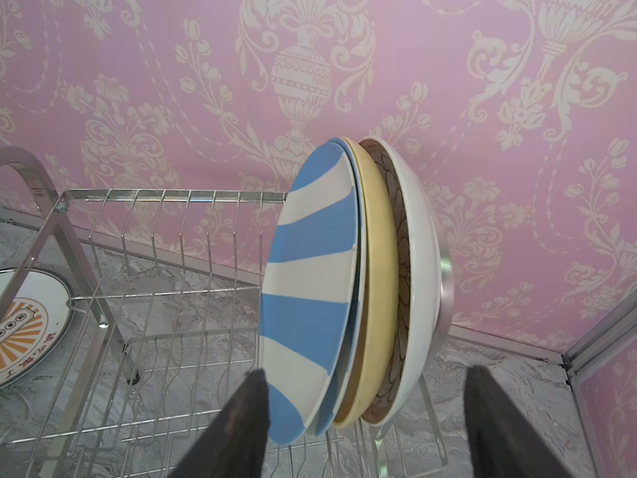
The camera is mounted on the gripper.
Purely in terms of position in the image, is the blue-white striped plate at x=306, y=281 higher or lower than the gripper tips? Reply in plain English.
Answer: In the image, the blue-white striped plate at x=306, y=281 appears higher than the gripper tips.
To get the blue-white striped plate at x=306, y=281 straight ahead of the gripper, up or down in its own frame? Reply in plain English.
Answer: It's down in the gripper's frame.
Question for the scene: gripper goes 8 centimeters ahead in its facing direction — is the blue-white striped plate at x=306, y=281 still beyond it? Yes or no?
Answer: yes
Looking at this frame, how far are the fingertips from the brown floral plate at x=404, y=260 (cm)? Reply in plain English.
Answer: About 11.4 centimeters.
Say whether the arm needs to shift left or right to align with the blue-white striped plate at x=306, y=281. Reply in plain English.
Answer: Looks like left.
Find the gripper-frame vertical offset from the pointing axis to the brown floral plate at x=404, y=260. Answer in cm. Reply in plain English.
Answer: You'd move 4.0 centimeters down.
